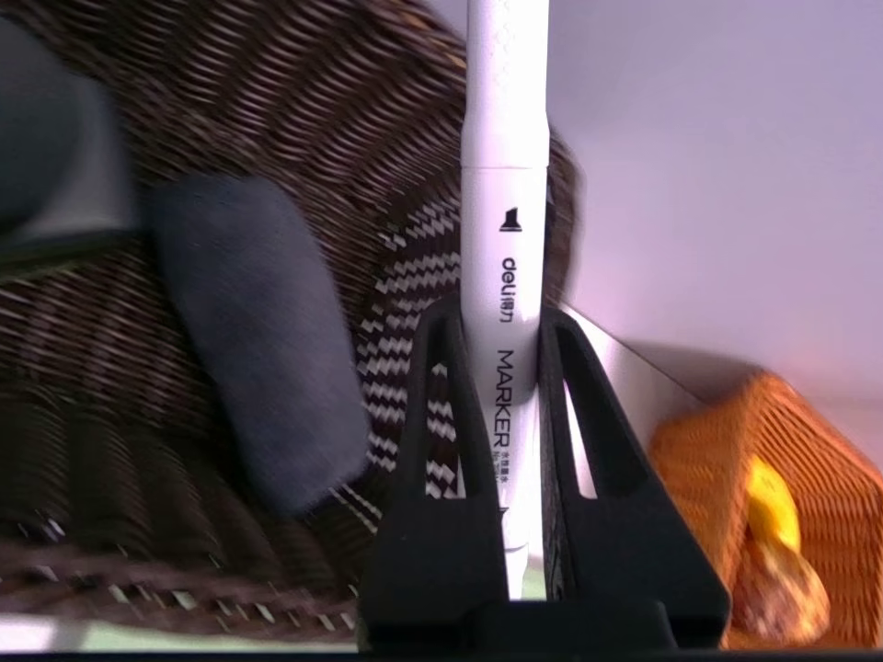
A grasp on the cloth at [249, 283] requires a jaw opening of about 2.1 inches.
The distance between the camera and the cloth at [249, 283] comes out to 8.2 inches.
Based on the photo, the length of the cloth at [249, 283] is estimated at 4.7 inches.
